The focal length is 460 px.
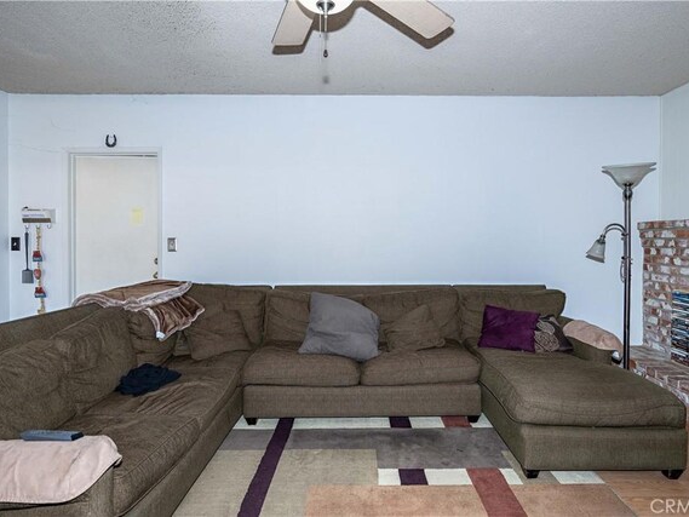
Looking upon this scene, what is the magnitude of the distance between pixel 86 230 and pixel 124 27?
242 cm

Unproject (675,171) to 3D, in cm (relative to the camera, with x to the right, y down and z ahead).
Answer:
(284, -75, 388)

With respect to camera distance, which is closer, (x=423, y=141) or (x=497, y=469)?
(x=497, y=469)

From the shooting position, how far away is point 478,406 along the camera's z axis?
10.3 ft

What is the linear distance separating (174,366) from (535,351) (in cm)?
250

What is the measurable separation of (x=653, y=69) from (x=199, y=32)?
129 inches

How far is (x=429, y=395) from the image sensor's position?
313cm

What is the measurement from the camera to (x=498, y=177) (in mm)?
4117

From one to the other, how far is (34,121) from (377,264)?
3335 mm

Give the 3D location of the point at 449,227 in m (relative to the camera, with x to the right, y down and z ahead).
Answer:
(0.95, -0.28, 4.13)

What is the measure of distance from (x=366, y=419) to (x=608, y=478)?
151 centimetres

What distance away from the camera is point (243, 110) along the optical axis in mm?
4164

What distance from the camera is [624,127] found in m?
4.09

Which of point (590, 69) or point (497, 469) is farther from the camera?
point (590, 69)

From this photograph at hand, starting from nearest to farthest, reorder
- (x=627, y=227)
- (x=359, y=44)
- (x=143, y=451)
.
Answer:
1. (x=143, y=451)
2. (x=359, y=44)
3. (x=627, y=227)

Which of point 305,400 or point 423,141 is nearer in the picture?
point 305,400

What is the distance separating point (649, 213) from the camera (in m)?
4.11

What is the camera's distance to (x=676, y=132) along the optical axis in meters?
3.85

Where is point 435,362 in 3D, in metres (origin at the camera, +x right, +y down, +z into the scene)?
(0.62, 0.71, 3.13)

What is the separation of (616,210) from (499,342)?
6.06 feet

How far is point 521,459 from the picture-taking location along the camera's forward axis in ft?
7.97

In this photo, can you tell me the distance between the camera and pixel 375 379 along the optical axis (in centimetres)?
312

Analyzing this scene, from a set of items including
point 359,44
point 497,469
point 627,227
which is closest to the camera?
point 497,469
